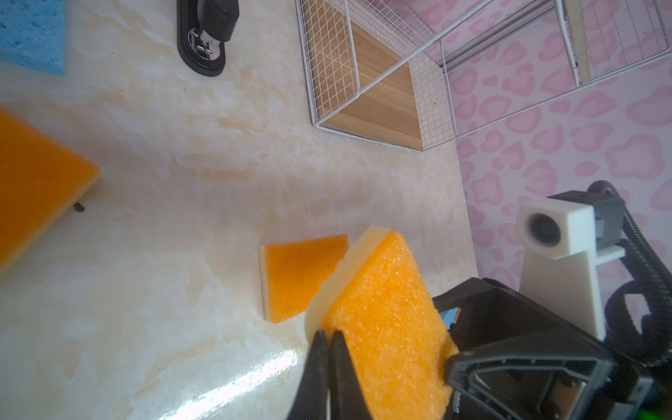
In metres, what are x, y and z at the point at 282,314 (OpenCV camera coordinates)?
(-0.043, 0.095, 0.228)

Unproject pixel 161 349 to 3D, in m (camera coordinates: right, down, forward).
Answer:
(-0.126, 0.099, 0.179)

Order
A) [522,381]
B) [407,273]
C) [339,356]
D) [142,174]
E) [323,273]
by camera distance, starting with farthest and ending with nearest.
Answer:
1. [323,273]
2. [142,174]
3. [522,381]
4. [407,273]
5. [339,356]

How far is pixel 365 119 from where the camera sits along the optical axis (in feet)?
1.245

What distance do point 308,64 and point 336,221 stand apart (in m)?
0.205

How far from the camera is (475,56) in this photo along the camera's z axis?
2.242 ft

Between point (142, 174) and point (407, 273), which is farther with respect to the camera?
point (142, 174)

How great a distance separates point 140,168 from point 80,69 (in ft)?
0.247

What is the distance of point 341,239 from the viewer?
0.295 metres

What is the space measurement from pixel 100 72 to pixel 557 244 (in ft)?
1.129

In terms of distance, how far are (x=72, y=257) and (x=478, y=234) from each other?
32.46 inches

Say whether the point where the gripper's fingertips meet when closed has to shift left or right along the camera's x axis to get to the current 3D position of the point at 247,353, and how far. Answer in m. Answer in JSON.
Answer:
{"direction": "left", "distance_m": 0.073}

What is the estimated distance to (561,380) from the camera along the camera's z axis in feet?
0.453

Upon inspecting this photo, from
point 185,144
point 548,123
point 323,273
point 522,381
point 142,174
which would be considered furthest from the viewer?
point 548,123

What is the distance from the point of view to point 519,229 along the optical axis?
0.559 feet

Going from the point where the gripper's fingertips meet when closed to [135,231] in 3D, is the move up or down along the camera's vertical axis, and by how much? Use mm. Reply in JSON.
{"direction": "up", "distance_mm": 35}

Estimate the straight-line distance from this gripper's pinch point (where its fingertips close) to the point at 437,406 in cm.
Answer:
9.1

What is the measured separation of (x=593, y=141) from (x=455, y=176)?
0.281 meters

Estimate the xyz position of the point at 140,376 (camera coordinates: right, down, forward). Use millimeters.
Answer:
(-134, 113, 169)

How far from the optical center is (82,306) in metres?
0.156

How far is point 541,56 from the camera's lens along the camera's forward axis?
584mm

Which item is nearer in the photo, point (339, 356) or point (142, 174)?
point (339, 356)

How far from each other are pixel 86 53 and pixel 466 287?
1.120ft

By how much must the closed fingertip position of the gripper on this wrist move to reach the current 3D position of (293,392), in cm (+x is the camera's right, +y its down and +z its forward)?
(-3.4, 12.6, 14.9)

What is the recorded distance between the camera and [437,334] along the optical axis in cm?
13.5

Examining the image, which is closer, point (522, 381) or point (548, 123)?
point (522, 381)

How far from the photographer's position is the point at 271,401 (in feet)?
0.745
